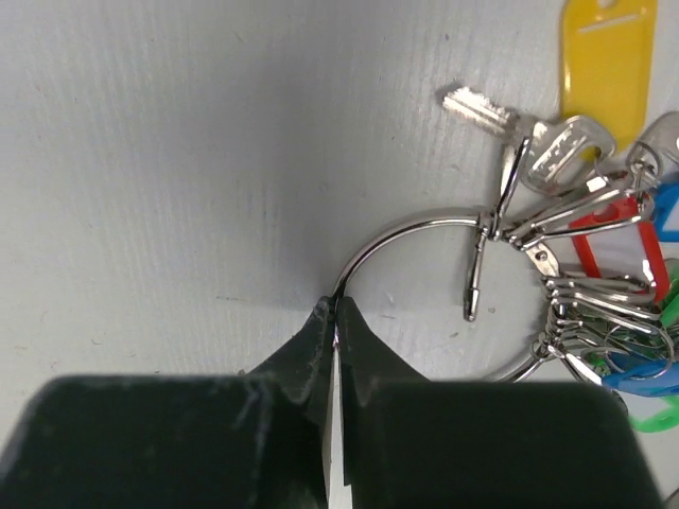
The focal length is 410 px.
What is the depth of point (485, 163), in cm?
12.6
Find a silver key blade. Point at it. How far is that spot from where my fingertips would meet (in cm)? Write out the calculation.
Where the fingertips would meet: at (337, 306), depth: about 14.9 cm
Silver key blade: at (495, 119), depth: about 12.0 cm
Ahead = object depth - fingertip depth = 12.0 - 14.9 = -2.9 cm
Right of the fingertips: about 4.7 cm
Down from the fingertips: about -5.8 cm
Total distance = sqrt(ahead^2 + right^2 + down^2) = sqrt((-2.9)^2 + 4.7^2 + (-5.8)^2) = 8.0 cm
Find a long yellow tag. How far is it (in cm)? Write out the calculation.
Pixel: (607, 34)
Edges: (563, 68), (648, 76)
Apparent size = sqrt((648 - 563)^2 + (76 - 68)^2) = 85 px
Real size: about 2.4 cm
Depth = focal length * real size / apparent size = 410 * 2.4 / 85 = 11.6 cm
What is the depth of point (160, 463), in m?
0.030
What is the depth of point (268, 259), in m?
0.144
